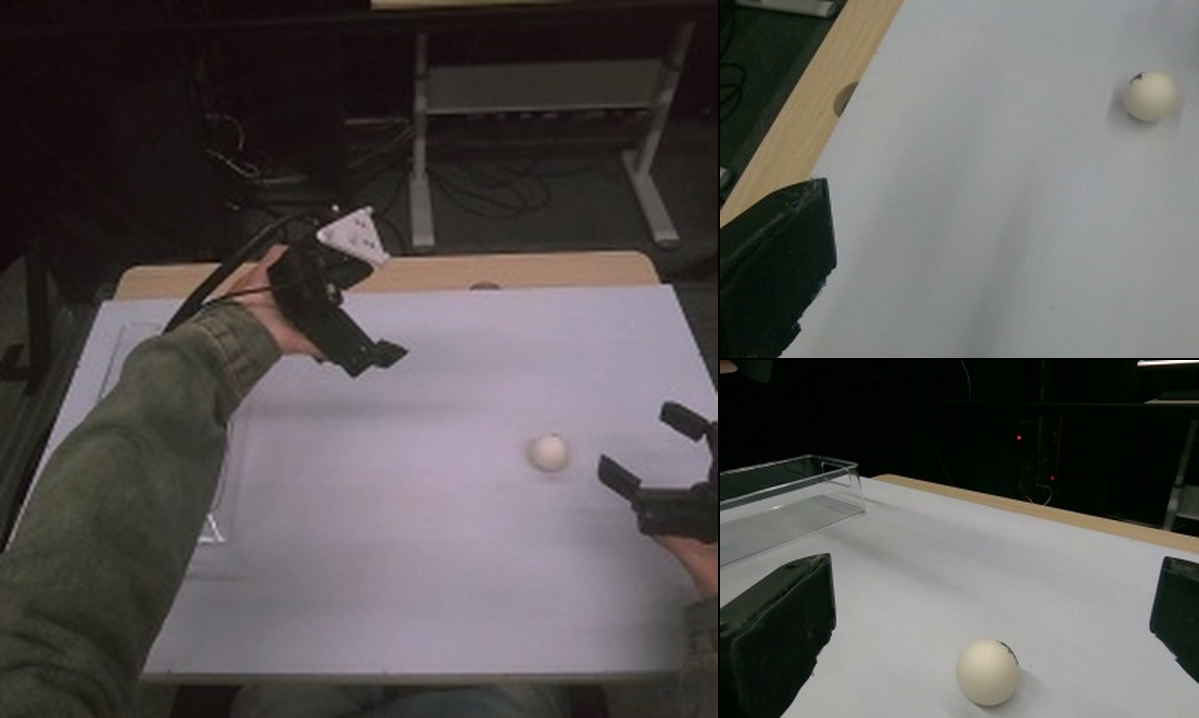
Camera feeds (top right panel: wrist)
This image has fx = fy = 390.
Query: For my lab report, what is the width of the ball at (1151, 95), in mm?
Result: 43 mm
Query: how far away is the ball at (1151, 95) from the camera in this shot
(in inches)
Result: 11.7 in
